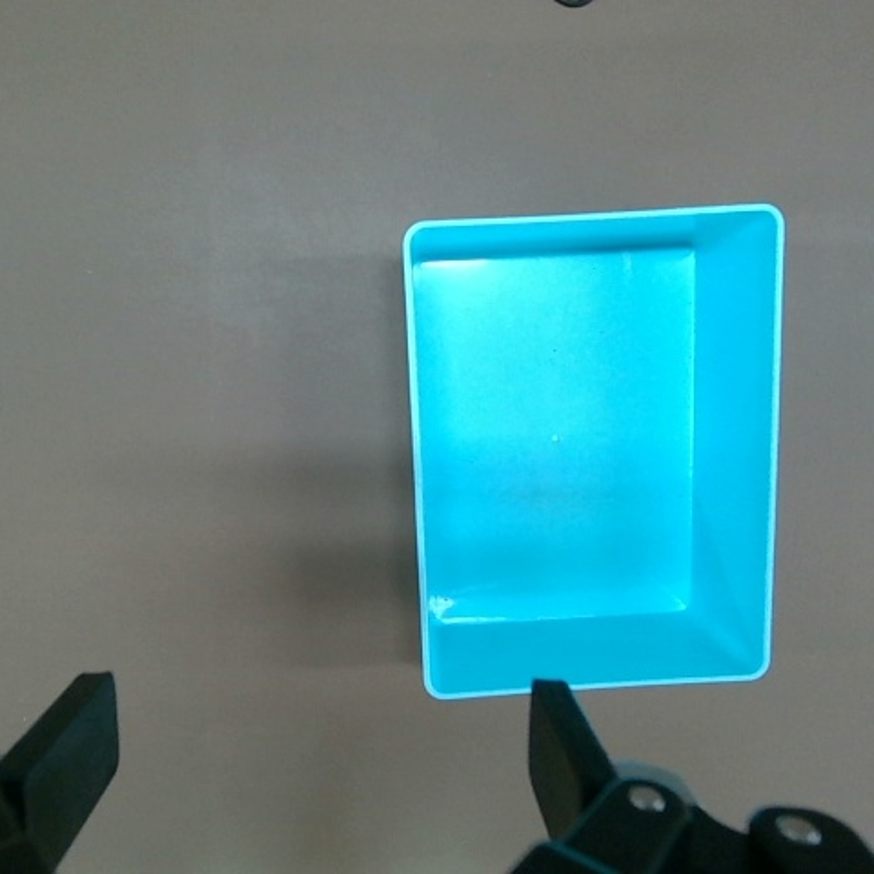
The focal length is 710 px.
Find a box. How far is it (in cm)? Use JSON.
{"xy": [736, 437], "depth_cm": 50.4}
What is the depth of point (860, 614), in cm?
58.5
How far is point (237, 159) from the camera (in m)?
0.526
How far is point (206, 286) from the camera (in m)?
0.540
